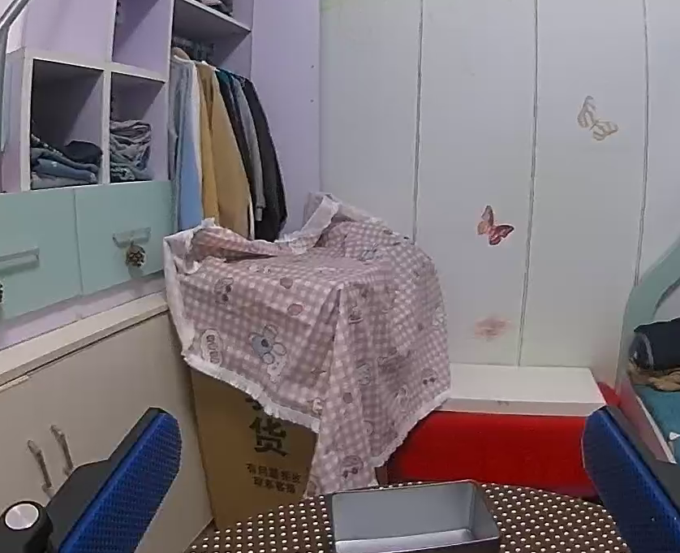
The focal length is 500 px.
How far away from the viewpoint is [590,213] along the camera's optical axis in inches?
61.09

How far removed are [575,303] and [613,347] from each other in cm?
22.5

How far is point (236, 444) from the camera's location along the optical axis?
1258 millimetres

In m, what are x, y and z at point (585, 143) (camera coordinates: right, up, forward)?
(0.822, 0.452, 1.511)

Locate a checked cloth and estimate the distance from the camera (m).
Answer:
[303, 329], 1.065 m

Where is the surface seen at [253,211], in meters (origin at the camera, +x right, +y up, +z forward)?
(-0.279, 0.207, 1.594)

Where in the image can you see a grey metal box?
[413, 542]

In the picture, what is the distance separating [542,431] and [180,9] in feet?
5.58

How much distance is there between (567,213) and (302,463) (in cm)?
116.7

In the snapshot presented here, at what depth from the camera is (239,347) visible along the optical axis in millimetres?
1157

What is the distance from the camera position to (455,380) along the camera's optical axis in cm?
163.3

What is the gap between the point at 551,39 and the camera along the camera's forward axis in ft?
4.84

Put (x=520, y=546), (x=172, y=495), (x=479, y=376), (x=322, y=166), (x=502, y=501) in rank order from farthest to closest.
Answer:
(x=322, y=166) > (x=479, y=376) > (x=172, y=495) > (x=502, y=501) > (x=520, y=546)

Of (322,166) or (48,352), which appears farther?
(322,166)

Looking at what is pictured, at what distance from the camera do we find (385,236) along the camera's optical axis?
5.127ft

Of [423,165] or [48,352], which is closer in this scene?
[48,352]

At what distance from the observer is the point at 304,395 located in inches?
41.94

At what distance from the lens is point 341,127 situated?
1.75 meters

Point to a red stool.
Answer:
(490, 442)

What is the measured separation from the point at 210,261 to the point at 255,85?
0.82 meters
